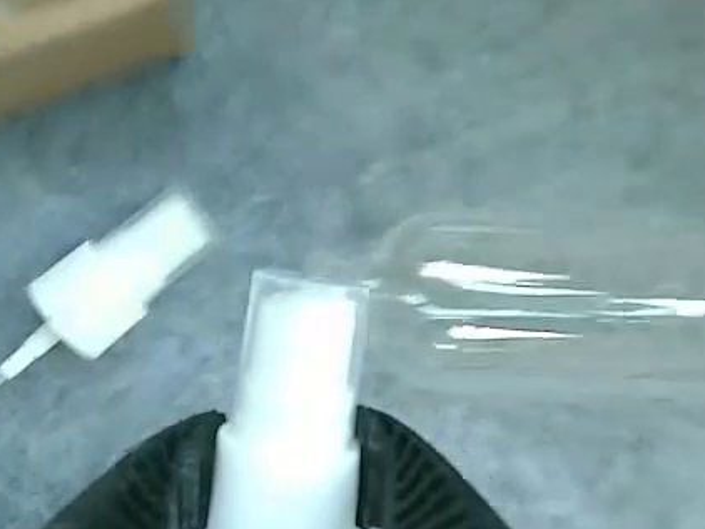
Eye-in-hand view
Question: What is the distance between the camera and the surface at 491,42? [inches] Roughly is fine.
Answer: I'd estimate 7 inches.

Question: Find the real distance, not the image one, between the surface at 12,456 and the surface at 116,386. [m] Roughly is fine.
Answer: 0.03 metres

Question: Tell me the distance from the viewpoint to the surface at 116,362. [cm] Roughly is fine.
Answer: Roughly 18 centimetres.

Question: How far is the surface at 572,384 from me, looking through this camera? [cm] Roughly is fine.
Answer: It's roughly 19 centimetres from the lens.

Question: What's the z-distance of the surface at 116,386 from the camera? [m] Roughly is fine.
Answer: Approximately 0.18 metres.

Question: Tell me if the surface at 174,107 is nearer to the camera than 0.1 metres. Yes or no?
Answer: No

